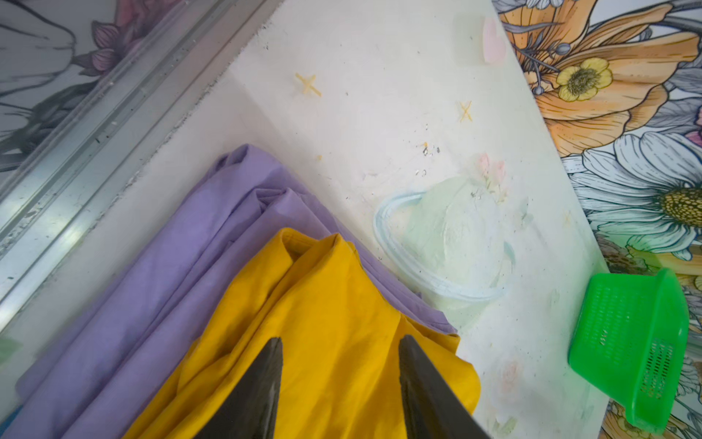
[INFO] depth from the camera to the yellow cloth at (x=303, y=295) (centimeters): 13.9
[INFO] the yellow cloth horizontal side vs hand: left
